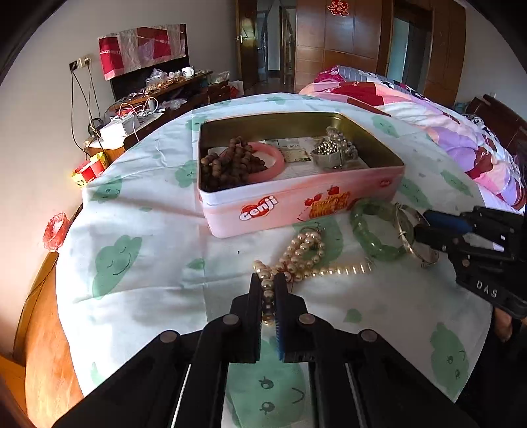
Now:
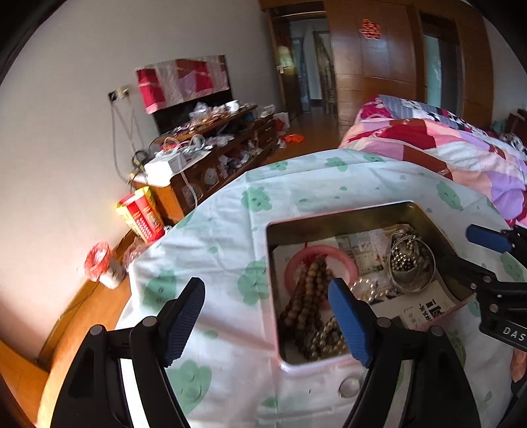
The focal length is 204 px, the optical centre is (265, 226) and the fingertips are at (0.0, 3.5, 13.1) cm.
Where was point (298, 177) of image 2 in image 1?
[238, 108]
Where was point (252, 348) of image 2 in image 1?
[182, 215]
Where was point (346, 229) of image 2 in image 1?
[276, 135]
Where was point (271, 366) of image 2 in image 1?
[199, 231]
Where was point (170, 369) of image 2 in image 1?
[105, 247]
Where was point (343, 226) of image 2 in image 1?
[273, 133]
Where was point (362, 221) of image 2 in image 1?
[291, 128]
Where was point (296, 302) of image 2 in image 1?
[223, 165]
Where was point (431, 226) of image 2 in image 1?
[356, 127]
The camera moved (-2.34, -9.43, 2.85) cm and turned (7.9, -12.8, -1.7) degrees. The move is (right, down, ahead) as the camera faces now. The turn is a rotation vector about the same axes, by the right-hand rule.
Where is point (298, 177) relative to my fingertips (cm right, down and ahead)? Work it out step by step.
In image 1: (238, 108)
Lens distortion: too large to triangulate
Depth ≈ 35.1 cm
Right of the camera ≈ 5.9 cm
Down from the camera ≈ -8.8 cm
Offset = (right, down, depth) − fingertips = (5.9, -8.8, 35.1) − (0.0, 3.5, 13.1) = (5.9, -12.3, 22.0) cm
Between the fingers? no
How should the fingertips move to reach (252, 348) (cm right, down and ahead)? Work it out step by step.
In image 1: (182, 215)
Lens distortion: too large to triangulate
Depth ≈ 15.7 cm
Right of the camera ≈ -1.1 cm
Down from the camera ≈ 10.8 cm
Offset = (right, down, depth) − fingertips = (-1.1, 10.8, 15.7) − (0.0, 3.5, 13.1) = (-1.1, 7.3, 2.6) cm
Between the fingers? no
